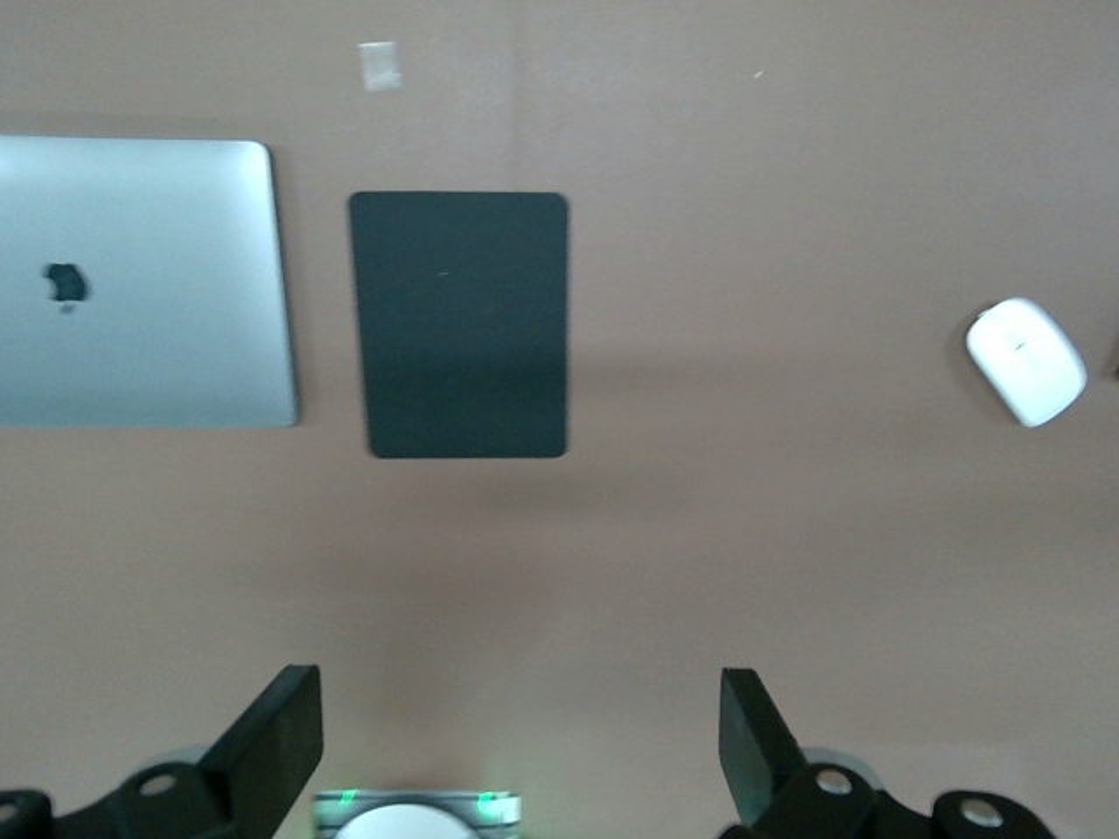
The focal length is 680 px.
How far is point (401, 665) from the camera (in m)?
0.61
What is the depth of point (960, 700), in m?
0.65
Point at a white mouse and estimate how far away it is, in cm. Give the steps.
Position in the image: (1020, 348)
Edge pixels: (993, 383), (1062, 332)
Apparent size = sqrt((1062 - 993)**2 + (383 - 332)**2) = 86 px
Actual size ~ 6.5 cm
Distance from the camera = focal length * actual size / apparent size = 680 * 6.5 / 86 = 51.4 cm
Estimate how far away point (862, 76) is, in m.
0.48
